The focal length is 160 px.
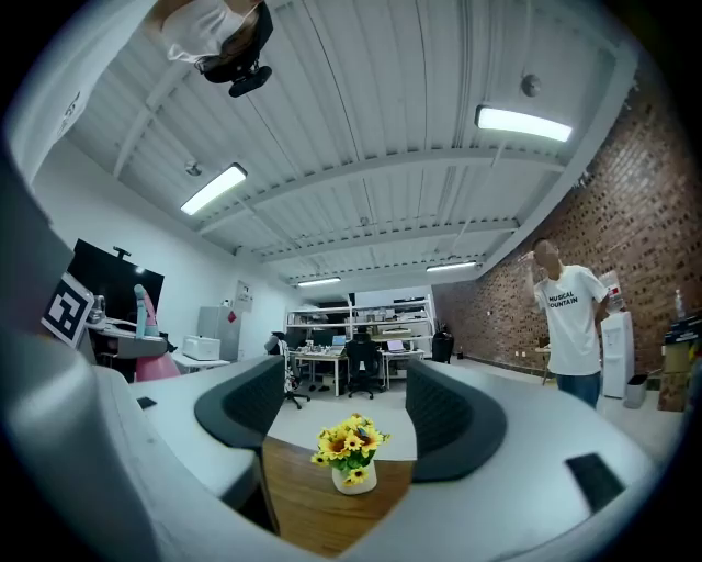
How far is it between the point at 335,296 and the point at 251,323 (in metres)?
2.622

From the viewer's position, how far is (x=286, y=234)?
2.782 meters

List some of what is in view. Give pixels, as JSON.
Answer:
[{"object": "person", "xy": [569, 319]}, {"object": "brick wall", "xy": [646, 242]}]

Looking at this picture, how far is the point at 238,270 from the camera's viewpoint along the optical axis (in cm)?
283.6

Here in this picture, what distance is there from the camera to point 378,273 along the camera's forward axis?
4086 mm

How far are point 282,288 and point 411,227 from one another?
341.4 centimetres

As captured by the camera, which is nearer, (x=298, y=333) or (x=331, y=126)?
(x=331, y=126)

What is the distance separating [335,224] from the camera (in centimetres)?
259.5

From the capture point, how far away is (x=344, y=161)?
158.3 cm

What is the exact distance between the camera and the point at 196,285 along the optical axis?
6.883ft

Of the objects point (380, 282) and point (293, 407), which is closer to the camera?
point (293, 407)

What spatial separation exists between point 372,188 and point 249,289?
2.880 m

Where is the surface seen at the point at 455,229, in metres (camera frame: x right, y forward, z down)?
(1.837, 2.470, -0.836)

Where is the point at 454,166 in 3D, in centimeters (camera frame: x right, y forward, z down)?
(124.1, 150.6, -131.1)

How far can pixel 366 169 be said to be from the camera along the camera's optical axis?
152.5cm

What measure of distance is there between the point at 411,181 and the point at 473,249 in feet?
8.365

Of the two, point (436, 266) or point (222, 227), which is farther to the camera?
point (436, 266)

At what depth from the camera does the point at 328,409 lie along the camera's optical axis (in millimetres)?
1981
